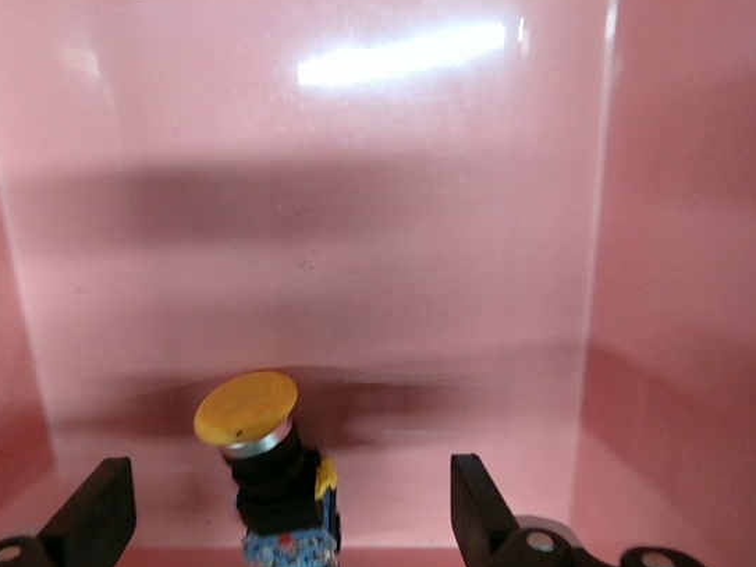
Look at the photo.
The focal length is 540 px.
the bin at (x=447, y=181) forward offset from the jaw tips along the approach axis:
3.4 centimeters
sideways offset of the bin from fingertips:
Right 5.2 centimeters
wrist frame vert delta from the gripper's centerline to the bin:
Up 8.8 centimeters
